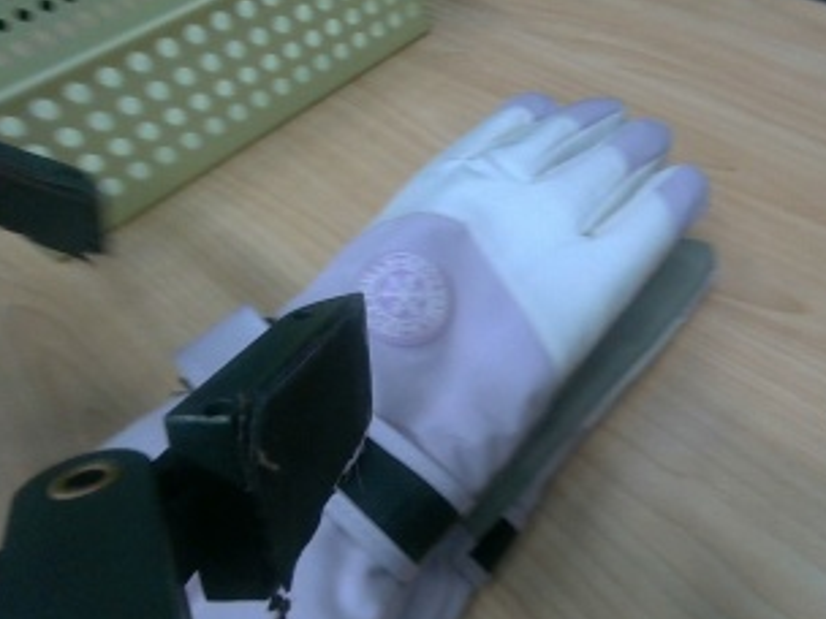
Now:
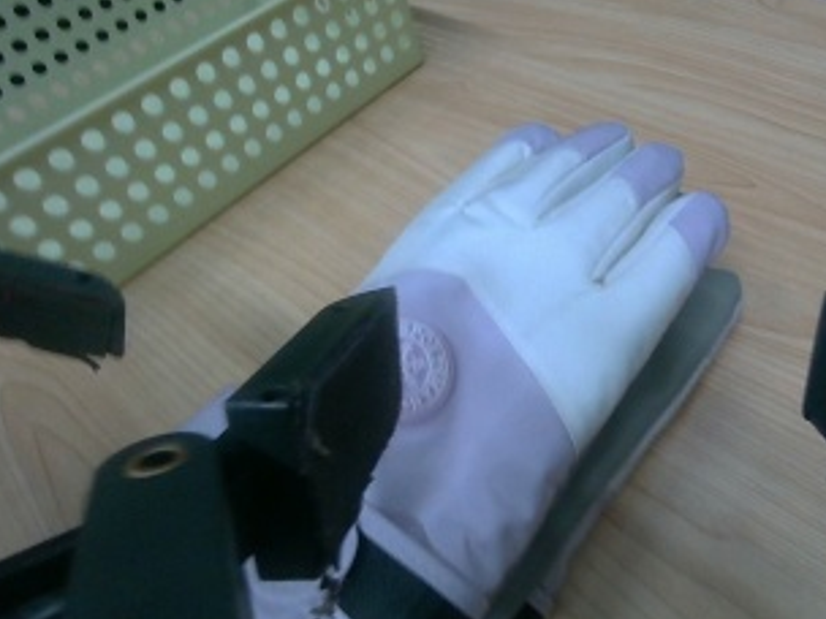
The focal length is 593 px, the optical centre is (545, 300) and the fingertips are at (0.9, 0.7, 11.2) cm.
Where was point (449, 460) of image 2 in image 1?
[442, 383]
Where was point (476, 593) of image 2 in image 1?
[464, 490]
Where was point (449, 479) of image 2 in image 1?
[441, 399]
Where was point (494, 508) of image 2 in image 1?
[482, 422]
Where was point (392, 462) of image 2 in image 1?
[392, 379]
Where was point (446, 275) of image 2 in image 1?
[449, 219]
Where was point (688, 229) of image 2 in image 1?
[671, 196]
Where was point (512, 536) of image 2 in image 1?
[497, 446]
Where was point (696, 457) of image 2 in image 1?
[664, 405]
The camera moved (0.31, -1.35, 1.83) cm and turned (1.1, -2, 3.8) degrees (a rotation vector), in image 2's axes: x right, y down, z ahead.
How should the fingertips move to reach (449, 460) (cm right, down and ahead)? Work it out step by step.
Match in image 1: (442, 383)
Lens distortion: small
Without the rotation = (442, 383) rotated by (-1.1, 2, -3.8) degrees = (469, 400)
Disparity in y = 400 - 460 = -60 px
Pixels from centre = 400 - 300 = 100 px
Depth = (focal length * move down - pixels from centre * move ahead) / disparity = (593 * (-1.35) - 100 * 1.83) / (-60) = (-800.55 - 183) / (-60) = -983.55 / (-60) = 16.4 cm
Right of the camera = (x - centre x) * depth / focal length = (449 - 545) * 16.4 / 593 = -2.7 cm
Down from the camera = (y - centre y) * depth / focal length = (460 - 300) * 16.4 / 593 = 4.4 cm
From the fingertips = (right, down, depth) - fingertips = (-2.7, 4.4, 16.4) - (0.9, 0.7, 11.2) = (-3.6, 3.7, 5.2) cm
Between the fingers? no
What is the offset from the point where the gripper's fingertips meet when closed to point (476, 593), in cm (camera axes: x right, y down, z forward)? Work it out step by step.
Match in image 1: (464, 490)
Lens distortion: small
Without the rotation = (464, 490) rotated by (-1.1, 2, -3.8) degrees = (498, 506)
Disparity in y = 506 - 593 = -87 px
Pixels from centre = 506 - 300 = 206 px
Depth = (focal length * move down - pixels from centre * move ahead) / disparity = (593 * (-1.35) - 206 * 1.83) / (-87) = (-800.55 - 376.98) / (-87) = -1177.53 / (-87) = 13.5 cm
Right of the camera = (x - centre x) * depth / focal length = (476 - 545) * 13.5 / 593 = -1.6 cm
Down from the camera = (y - centre y) * depth / focal length = (593 - 300) * 13.5 / 593 = 6.7 cm
From the fingertips = (right, down, depth) - fingertips = (-1.6, 6.7, 13.5) - (0.9, 0.7, 11.2) = (-2.5, 6.0, 2.3) cm
Between the fingers? no
